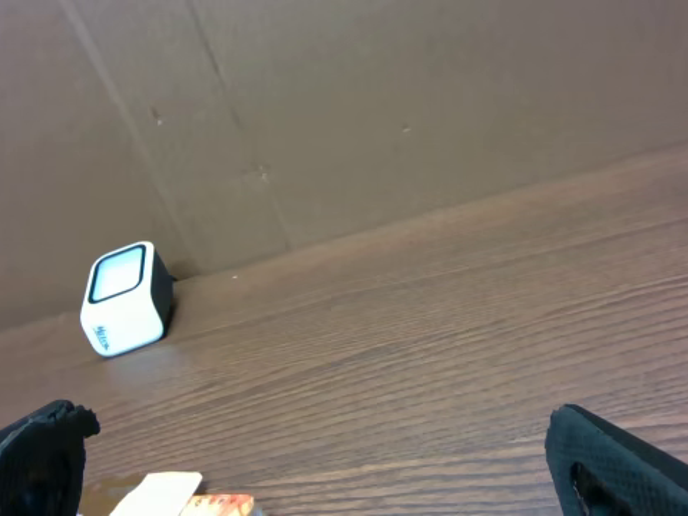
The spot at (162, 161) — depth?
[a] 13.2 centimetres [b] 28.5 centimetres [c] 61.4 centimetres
c
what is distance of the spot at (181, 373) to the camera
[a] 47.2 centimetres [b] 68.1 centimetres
a
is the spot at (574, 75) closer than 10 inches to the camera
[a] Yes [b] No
b
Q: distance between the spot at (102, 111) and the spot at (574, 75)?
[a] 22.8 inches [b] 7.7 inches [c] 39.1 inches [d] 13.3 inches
a
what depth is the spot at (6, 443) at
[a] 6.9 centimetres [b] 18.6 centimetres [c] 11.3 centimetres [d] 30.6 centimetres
a
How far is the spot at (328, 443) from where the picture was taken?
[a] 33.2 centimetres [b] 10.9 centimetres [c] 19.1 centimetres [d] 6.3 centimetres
a
